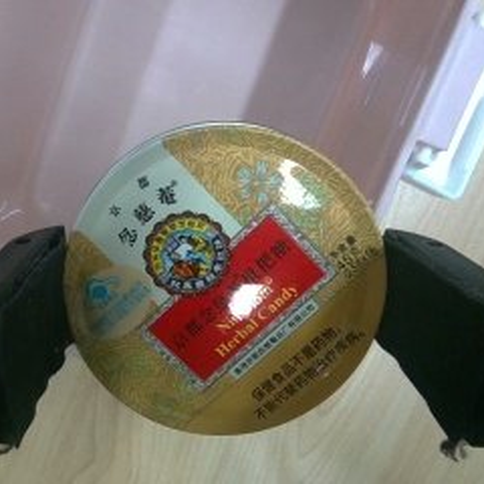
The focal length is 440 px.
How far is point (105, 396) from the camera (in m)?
0.270
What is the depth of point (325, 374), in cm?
9.3
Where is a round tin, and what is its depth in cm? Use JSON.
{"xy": [224, 281], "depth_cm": 8.7}
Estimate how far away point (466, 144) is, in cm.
13.5
